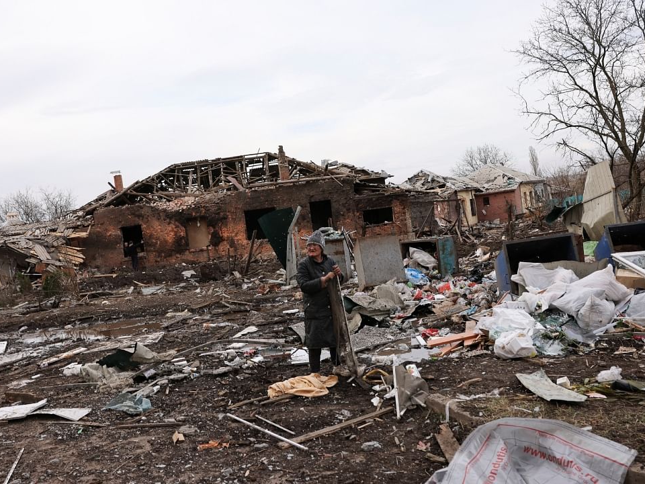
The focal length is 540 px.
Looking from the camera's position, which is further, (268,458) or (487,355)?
(487,355)

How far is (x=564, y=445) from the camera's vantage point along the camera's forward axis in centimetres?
303

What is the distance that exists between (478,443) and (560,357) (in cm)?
266

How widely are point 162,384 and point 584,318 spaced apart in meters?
4.69

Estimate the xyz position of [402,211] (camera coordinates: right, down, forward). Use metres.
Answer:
(3.50, -1.34, 24.27)

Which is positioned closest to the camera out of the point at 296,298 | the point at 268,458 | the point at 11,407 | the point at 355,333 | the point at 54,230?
the point at 268,458

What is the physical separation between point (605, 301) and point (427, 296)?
12.3 feet

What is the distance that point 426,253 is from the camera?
42.8 ft

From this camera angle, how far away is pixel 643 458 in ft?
10.00

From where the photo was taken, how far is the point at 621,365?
5.06 meters

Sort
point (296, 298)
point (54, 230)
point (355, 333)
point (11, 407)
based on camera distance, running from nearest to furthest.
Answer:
point (11, 407)
point (355, 333)
point (296, 298)
point (54, 230)

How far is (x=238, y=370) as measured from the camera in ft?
21.0

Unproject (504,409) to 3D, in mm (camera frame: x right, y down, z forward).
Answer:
(1288, 1194, 3986)

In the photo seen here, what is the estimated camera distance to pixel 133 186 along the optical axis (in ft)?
78.4

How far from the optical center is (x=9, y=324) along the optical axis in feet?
43.1

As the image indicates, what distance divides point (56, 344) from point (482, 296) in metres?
7.62

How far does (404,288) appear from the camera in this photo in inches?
419

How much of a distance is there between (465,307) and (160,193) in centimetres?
1795

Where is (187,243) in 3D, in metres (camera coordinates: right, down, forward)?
(-5.87, 0.04, 23.36)

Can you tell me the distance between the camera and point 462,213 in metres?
38.6

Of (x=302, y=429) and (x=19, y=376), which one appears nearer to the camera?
(x=302, y=429)

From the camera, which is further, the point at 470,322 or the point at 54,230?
the point at 54,230

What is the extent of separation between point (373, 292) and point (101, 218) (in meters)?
16.9
